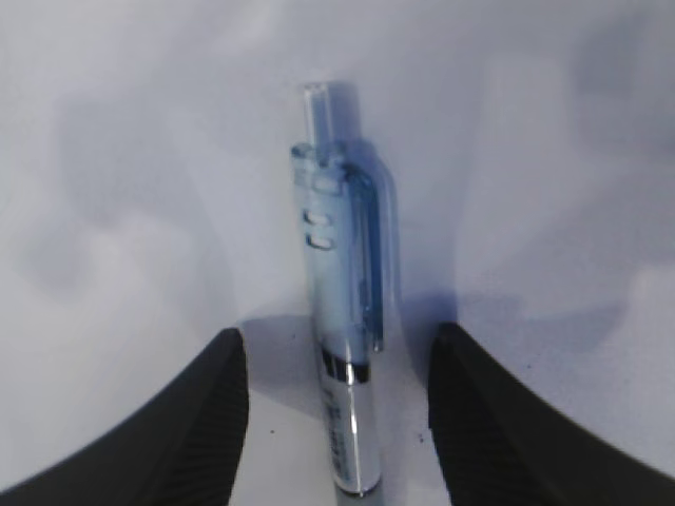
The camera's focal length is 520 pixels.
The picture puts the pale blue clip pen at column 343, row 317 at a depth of 10.7 cm.
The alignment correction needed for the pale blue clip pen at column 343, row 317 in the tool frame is 0.2 cm to the right and 1.3 cm up.
